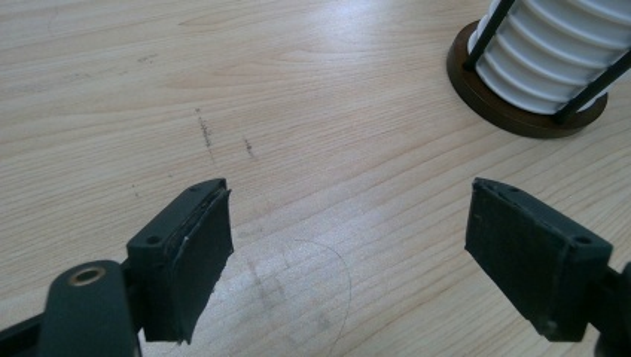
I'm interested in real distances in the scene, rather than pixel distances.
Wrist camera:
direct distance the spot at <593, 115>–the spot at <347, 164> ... 167 millimeters.
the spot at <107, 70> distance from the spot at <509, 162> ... 260 millimeters.
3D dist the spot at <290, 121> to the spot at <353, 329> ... 121 millimeters.
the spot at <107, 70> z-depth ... 206 millimeters.
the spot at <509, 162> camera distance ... 198 millimeters.
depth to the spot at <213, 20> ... 237 millimeters.
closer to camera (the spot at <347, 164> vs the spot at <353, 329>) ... The spot at <353, 329>.
